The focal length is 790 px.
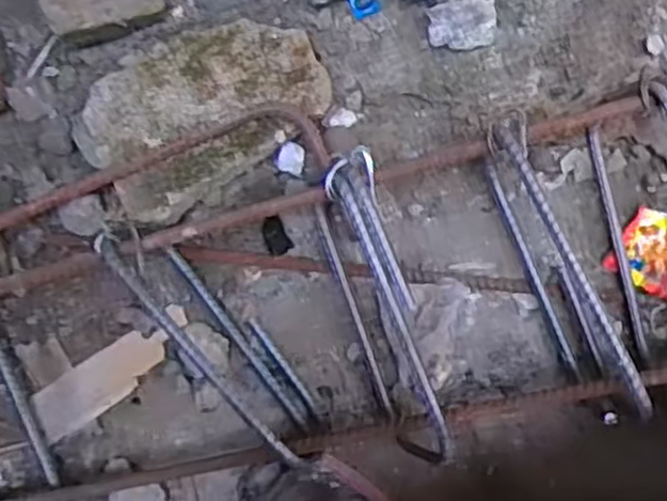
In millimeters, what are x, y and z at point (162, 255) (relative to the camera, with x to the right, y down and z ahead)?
(-127, 4, 611)

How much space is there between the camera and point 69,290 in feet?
2.07

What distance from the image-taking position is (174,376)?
622mm

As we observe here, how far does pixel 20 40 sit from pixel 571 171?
1.393 ft

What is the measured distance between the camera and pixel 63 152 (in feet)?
2.04

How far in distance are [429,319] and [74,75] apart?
1.074 feet

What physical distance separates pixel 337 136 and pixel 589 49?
0.19 m

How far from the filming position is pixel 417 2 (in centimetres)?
56.3

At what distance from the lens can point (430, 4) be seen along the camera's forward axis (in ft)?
1.84

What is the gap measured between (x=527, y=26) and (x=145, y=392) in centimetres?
40.0

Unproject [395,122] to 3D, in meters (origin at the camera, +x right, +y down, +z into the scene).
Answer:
(0.047, -0.096, 0.587)

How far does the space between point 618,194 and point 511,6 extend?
157mm

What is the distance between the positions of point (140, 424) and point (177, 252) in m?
0.14

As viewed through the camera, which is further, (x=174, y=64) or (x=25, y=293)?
(x=25, y=293)

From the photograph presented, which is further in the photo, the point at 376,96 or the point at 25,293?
the point at 25,293

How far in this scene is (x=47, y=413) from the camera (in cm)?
64.3

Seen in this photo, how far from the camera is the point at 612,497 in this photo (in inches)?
22.13

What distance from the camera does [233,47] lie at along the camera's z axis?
563 millimetres

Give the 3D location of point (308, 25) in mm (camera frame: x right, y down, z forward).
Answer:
(-17, -166, 584)

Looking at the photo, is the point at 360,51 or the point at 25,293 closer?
the point at 360,51

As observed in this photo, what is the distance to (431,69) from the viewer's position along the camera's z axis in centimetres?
57.4
